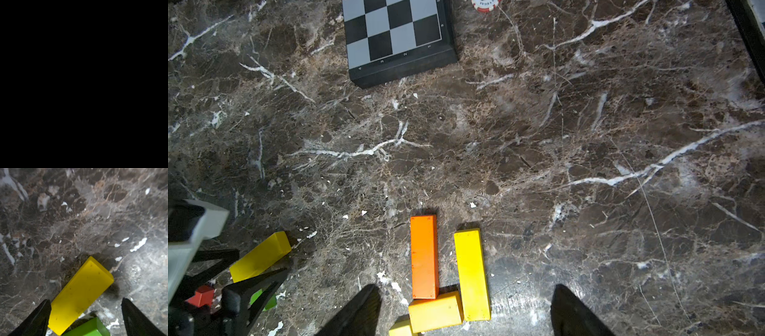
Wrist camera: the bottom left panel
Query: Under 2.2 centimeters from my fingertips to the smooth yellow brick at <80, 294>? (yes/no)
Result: yes
